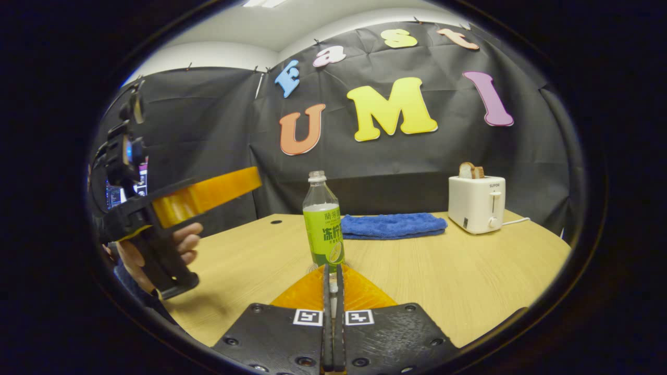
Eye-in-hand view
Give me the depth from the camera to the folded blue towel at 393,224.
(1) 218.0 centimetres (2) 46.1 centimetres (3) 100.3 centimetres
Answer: 2
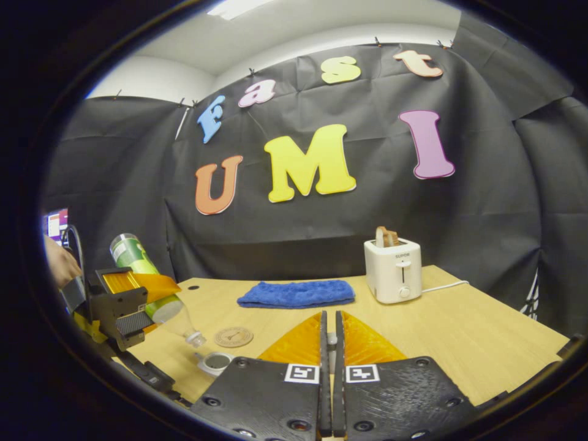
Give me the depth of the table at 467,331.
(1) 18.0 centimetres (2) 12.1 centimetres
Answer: 1
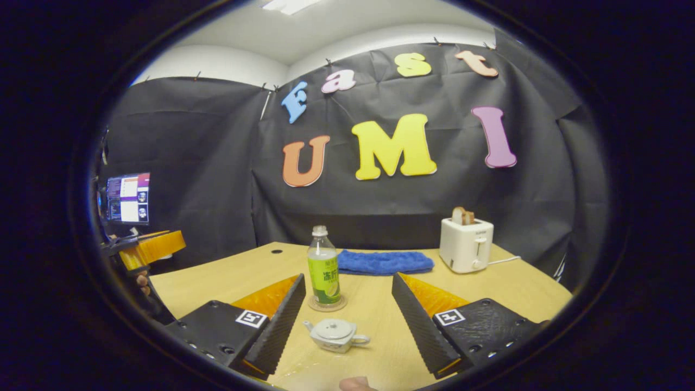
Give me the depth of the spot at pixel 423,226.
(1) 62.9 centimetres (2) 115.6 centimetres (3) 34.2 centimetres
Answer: 1
